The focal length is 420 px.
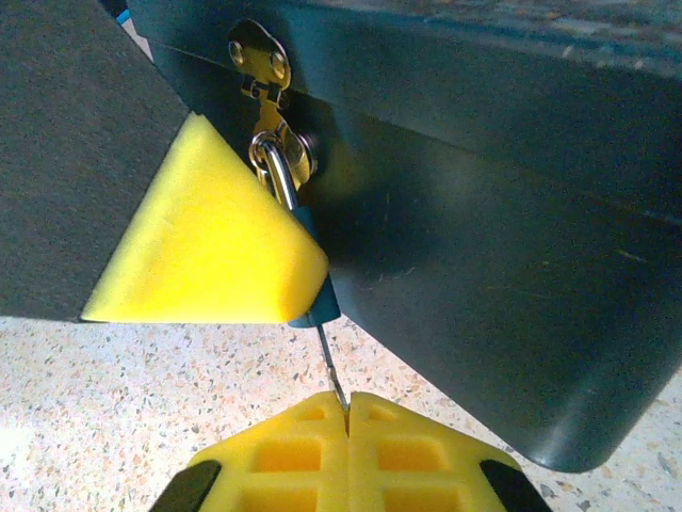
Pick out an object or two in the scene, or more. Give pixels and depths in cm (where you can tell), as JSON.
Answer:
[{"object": "speckled desk", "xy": [85, 427], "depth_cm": 21.1}, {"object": "padlock", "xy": [317, 302], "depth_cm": 8.6}, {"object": "yellow wedge", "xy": [203, 240], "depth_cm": 6.6}, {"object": "metal hasp", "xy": [259, 59], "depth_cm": 8.4}, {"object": "tin", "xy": [490, 267], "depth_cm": 6.8}, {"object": "key", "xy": [330, 363]}]

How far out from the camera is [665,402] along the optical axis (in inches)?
4.90

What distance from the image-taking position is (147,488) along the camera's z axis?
0.179m

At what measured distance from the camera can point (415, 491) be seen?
0.059 metres

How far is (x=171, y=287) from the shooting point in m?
0.065

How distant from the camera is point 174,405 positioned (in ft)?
0.642

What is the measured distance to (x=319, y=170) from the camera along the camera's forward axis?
0.092 metres

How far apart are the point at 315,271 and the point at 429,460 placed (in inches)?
1.56

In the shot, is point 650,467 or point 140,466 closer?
point 650,467

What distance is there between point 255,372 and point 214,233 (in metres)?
0.133

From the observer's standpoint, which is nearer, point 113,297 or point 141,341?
point 113,297

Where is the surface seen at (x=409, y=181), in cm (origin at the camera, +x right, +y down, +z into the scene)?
(1.2, -1.4, 7.3)

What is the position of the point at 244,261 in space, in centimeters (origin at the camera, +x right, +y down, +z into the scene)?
(-1.7, 0.0, 7.1)

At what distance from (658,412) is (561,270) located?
101mm

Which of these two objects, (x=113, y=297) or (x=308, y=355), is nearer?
(x=113, y=297)

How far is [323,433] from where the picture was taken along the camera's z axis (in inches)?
2.82

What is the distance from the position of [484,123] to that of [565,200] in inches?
0.56

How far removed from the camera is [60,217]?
58 mm
